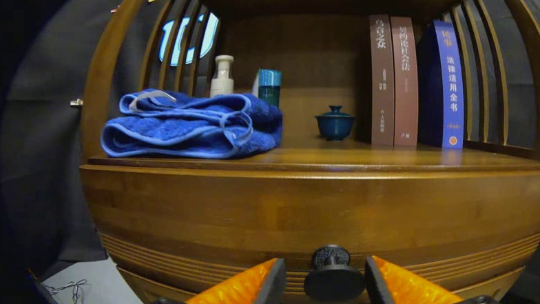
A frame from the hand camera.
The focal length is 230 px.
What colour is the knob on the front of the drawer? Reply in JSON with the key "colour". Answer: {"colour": "black"}
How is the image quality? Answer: Slightly soft, with wide-angle distortion
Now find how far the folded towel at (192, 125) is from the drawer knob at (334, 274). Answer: about 16.5 cm
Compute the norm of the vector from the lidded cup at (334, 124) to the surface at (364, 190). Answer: about 24.0 cm
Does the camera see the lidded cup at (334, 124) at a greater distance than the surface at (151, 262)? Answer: yes
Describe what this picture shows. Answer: A wooden shelf above a drawer holds a folded cloth, small containers, a lidded pot and some upright books, with orange gripper fingers at the bottom edge.
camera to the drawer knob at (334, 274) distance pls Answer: about 11.0 cm
